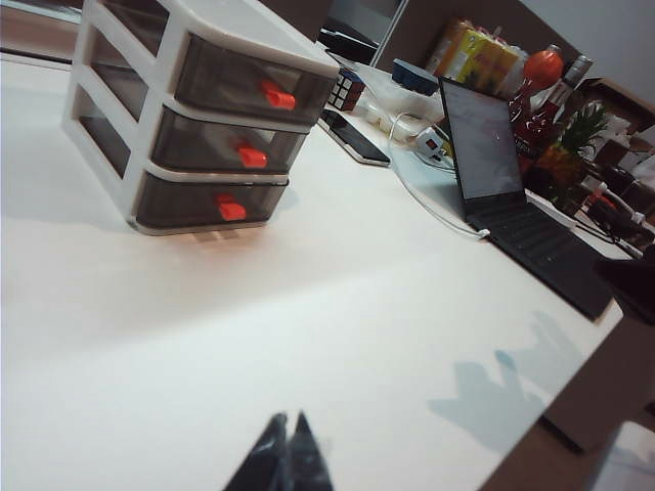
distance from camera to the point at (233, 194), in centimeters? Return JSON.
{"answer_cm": 37.3}

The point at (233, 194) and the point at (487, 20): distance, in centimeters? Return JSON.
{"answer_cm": 101.2}

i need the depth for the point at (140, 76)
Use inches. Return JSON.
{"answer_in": 12.6}

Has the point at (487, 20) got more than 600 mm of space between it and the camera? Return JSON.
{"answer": true}

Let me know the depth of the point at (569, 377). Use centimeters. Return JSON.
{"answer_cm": 46.5}

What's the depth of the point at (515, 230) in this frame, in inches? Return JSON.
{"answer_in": 28.6}

